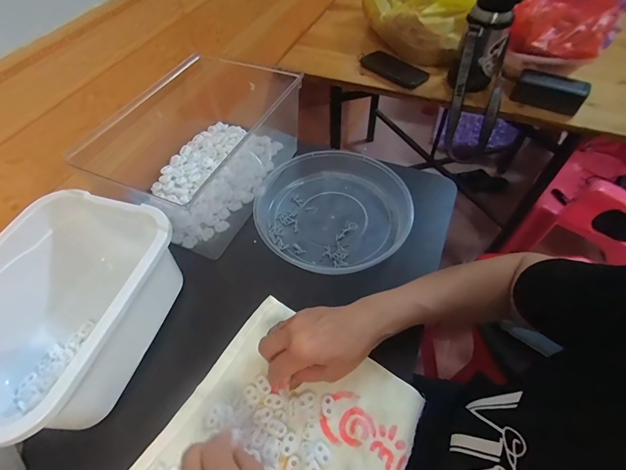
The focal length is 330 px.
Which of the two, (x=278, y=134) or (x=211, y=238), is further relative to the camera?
(x=278, y=134)

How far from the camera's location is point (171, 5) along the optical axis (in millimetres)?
538

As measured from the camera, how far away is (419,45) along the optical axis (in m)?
0.80

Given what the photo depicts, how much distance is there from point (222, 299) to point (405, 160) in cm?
152.2

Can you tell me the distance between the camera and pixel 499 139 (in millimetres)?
1579

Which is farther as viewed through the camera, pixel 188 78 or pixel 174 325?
pixel 188 78

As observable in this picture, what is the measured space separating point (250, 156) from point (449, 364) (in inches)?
36.32

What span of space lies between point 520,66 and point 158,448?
913mm

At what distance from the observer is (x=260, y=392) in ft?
1.25

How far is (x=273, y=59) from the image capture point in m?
0.79

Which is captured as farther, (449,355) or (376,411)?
(449,355)

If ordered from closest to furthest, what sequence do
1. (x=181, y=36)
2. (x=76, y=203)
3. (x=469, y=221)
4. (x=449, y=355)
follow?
(x=76, y=203) < (x=181, y=36) < (x=449, y=355) < (x=469, y=221)

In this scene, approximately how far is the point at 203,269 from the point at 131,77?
1.003 feet

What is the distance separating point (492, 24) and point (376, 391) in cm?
68.4

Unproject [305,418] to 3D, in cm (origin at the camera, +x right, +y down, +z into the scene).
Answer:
(-0.9, 20.2, 36.7)

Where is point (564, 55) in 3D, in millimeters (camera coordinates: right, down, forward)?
(525, -373, 695)

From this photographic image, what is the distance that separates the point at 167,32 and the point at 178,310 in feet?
1.47

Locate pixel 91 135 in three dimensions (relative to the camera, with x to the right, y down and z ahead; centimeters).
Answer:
(-30.5, -13.6, 45.9)

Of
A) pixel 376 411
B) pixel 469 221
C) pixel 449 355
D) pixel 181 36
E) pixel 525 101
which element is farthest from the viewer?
pixel 469 221

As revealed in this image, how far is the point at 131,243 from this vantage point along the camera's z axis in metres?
0.46

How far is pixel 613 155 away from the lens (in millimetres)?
1249

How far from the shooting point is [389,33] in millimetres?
834

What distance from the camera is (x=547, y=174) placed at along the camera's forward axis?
1050 millimetres
